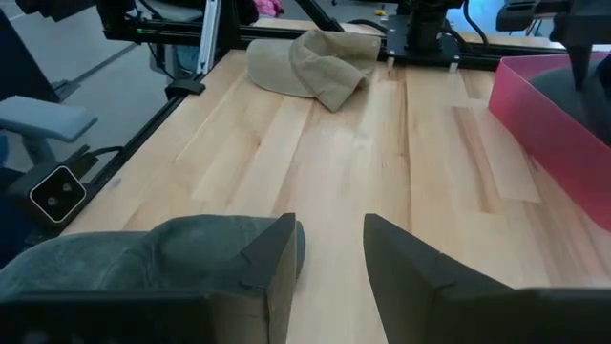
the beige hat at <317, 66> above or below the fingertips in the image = above
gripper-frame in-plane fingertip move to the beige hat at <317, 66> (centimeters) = right by 0.8, up by 4.4
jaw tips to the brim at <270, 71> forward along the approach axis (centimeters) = 40.9
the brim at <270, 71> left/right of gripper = left
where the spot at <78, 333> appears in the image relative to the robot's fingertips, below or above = below
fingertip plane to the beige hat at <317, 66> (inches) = 14.8
